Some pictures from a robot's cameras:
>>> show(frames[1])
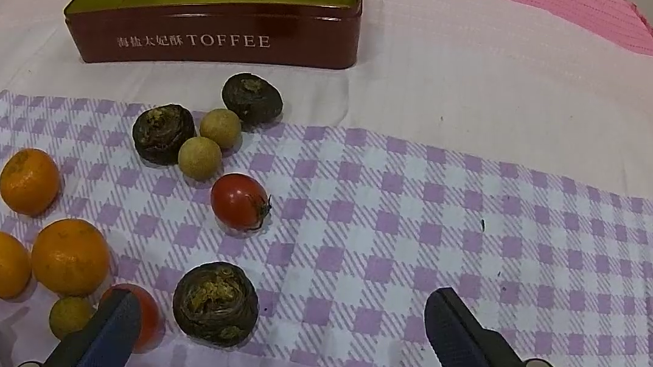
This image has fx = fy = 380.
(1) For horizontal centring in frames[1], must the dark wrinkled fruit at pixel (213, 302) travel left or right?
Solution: right
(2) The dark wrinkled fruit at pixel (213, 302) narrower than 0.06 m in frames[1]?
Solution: yes
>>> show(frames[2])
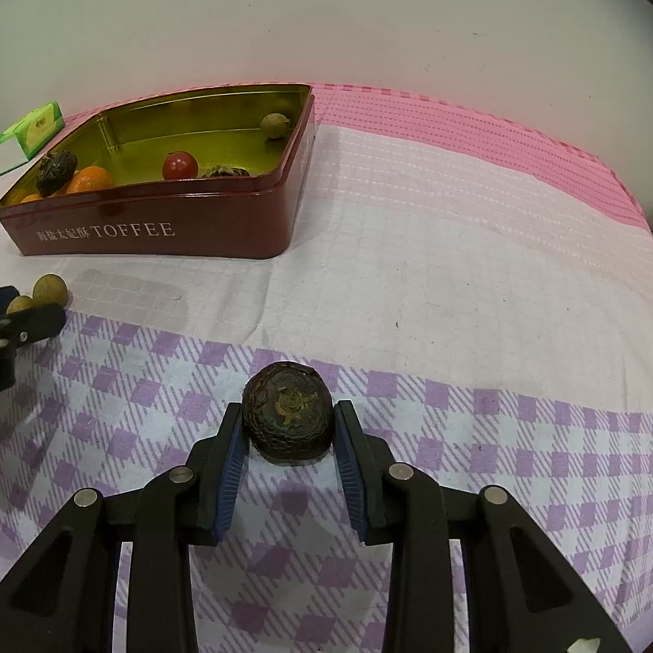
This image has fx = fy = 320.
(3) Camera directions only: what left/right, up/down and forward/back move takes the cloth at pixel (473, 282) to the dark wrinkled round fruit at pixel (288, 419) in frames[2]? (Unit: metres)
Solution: left: 0.105, down: 0.057, back: 0.054
